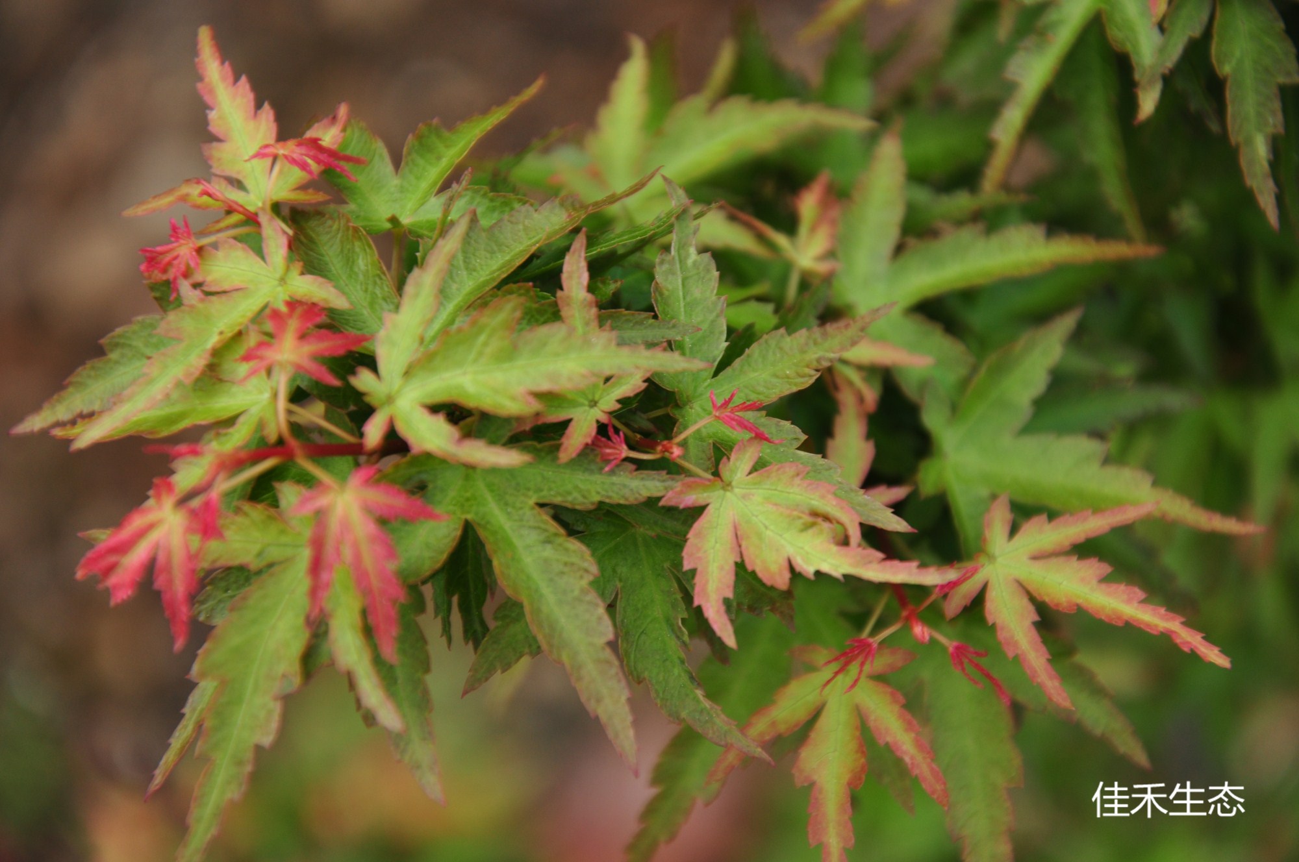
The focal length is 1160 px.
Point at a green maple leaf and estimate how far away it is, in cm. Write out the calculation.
Location: (483, 358)
Opposite edges: (353, 379), (696, 363)
Span in the image = √((696 − 353)² + (379 − 363)²) = 343 px
True span ≈ 4.5 cm
Distance from the camera = focal length × true span ÷ span in the image = 1160 × 4.5 ÷ 343 = 15.2 cm
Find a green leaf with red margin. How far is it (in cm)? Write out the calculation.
Location: (548, 558)
Opposite edges: (504, 470), (634, 761)
Span in the image = √((634 − 504)² + (761 − 470)²) = 319 px
True span ≈ 4.4 cm
Distance from the camera = focal length × true span ÷ span in the image = 1160 × 4.4 ÷ 319 = 16.0 cm
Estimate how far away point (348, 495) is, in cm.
14.5
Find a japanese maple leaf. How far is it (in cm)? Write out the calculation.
Location: (774, 531)
Opposite edges: (662, 502), (940, 572)
Span in the image = √((940 − 662)² + (572 − 502)²) = 287 px
True span ≈ 4.0 cm
Distance from the camera = focal length × true span ÷ span in the image = 1160 × 4.0 ÷ 287 = 16.2 cm
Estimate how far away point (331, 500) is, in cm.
14.5
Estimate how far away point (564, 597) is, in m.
0.157
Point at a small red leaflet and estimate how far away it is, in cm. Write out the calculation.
Location: (157, 548)
Opposite edges: (114, 603), (209, 492)
Span in the image = √((209 − 114)² + (603 − 492)²) = 146 px
True span ≈ 1.9 cm
Distance from the camera = focal length × true span ÷ span in the image = 1160 × 1.9 ÷ 146 = 15.1 cm
